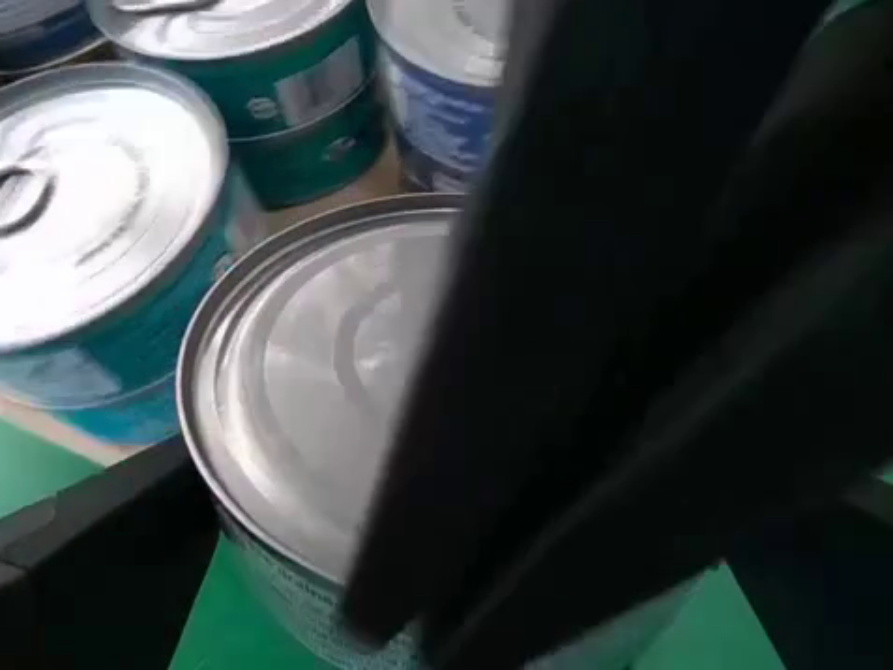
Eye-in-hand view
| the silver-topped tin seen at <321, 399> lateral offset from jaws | left by 2 centimeters |
